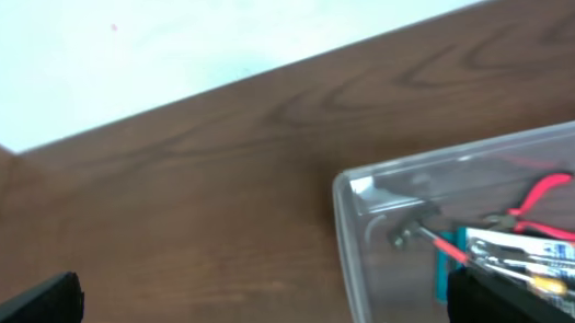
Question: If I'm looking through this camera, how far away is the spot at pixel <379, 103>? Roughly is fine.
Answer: Approximately 512 millimeters.

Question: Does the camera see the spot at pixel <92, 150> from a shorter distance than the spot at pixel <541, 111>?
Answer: No.

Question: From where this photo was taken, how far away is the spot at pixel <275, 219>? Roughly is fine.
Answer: Approximately 465 millimeters.

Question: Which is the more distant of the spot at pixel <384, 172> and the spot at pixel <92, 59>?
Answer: The spot at pixel <92, 59>.

